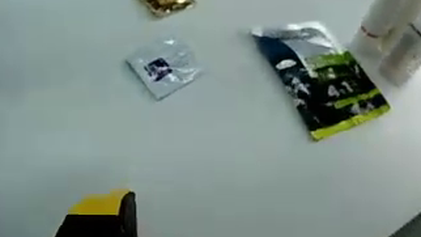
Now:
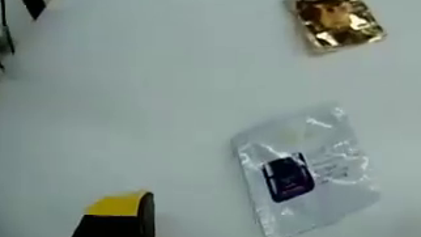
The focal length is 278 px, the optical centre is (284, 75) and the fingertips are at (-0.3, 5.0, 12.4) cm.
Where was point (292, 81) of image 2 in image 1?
[148, 31]
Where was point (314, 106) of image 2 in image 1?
[162, 39]
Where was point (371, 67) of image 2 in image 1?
[190, 19]
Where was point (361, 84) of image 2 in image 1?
[185, 27]
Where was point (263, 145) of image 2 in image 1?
[141, 59]
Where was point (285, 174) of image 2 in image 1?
[157, 68]
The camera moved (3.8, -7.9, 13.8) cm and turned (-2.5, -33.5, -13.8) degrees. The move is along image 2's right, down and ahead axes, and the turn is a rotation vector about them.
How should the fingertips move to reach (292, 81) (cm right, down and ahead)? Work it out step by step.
Match in image 1: (148, 31)
Lens distortion: too large to triangulate
Estimated depth ≈ 17.3 cm
Right of the camera = (x - centre x) × depth / focal length = (292 - 284) × 17.3 / 278 = 0.5 cm
Down from the camera = (y - centre y) × depth / focal length = (81 - 75) × 17.3 / 278 = 0.4 cm
From the fingertips = (right, down, depth) - fingertips = (0.5, 0.4, 17.3) - (-0.3, 5.0, 12.4) = (0.8, -4.6, 4.9) cm
Between the fingers? no
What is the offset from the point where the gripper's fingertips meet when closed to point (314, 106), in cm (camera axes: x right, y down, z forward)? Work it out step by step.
Match in image 1: (162, 39)
Lens distortion: too large to triangulate
Estimated depth ≈ 16.3 cm
Right of the camera = (x - centre x) × depth / focal length = (314 - 284) × 16.3 / 278 = 1.8 cm
Down from the camera = (y - centre y) × depth / focal length = (106 - 75) × 16.3 / 278 = 1.8 cm
From the fingertips = (right, down, depth) - fingertips = (1.8, 1.8, 16.3) - (-0.3, 5.0, 12.4) = (2.1, -3.2, 3.9) cm
Between the fingers? no
